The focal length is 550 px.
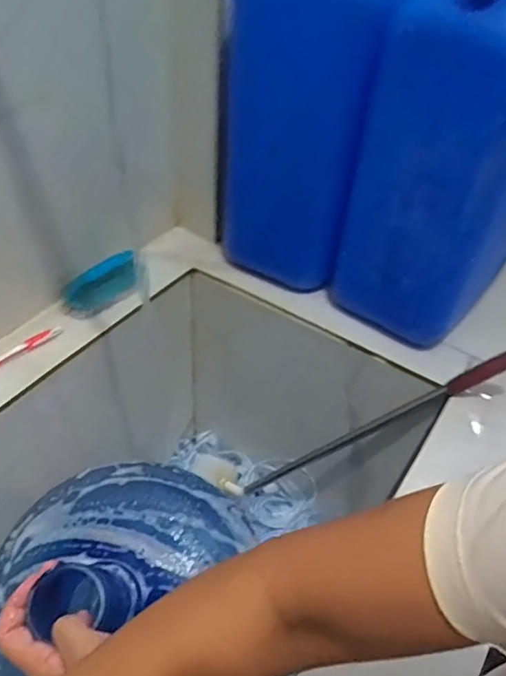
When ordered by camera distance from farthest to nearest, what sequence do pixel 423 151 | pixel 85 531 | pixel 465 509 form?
pixel 423 151 > pixel 85 531 > pixel 465 509

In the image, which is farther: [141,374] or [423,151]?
[141,374]

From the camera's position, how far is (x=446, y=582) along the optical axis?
212mm

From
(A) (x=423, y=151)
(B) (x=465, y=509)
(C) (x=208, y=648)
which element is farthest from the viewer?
(A) (x=423, y=151)

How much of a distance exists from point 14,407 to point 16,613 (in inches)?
12.81

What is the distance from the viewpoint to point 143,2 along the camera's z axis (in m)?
0.639

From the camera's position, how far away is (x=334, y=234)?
2.324ft

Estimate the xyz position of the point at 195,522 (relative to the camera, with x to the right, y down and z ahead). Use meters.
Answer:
(-0.050, 0.160, 0.465)

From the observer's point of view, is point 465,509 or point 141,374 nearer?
point 465,509

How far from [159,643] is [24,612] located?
145 mm

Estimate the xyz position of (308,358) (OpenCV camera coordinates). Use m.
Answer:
(0.080, 0.032, 0.791)

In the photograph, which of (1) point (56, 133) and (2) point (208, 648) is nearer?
(2) point (208, 648)

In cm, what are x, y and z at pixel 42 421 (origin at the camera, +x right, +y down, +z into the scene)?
(-25.3, 10.3, 66.6)

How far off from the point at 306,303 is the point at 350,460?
0.267 m

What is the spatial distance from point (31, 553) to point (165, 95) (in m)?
0.529

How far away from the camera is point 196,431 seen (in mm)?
1001

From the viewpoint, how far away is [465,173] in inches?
25.11

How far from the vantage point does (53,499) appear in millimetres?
496

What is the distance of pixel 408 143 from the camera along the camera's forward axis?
1.959 ft

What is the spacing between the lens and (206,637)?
249mm

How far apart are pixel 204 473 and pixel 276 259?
40.8 centimetres

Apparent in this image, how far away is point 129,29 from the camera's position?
2.141 feet

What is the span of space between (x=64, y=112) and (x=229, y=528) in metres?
0.491
